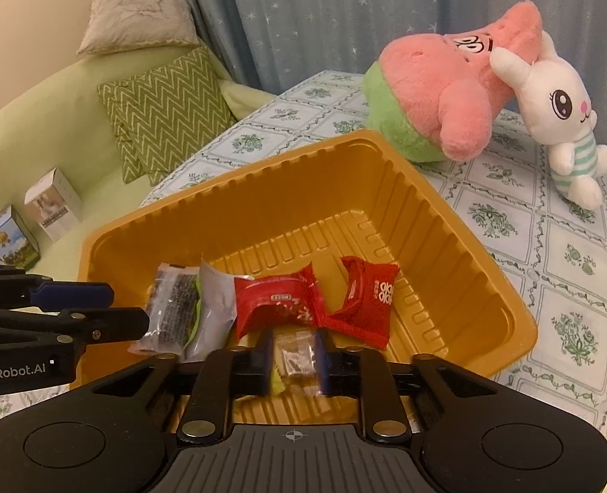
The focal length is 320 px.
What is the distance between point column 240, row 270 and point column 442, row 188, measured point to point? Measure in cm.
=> 21.4
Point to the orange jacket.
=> Orange jacket not found
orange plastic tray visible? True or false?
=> True
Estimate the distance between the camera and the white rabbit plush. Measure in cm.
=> 22.8
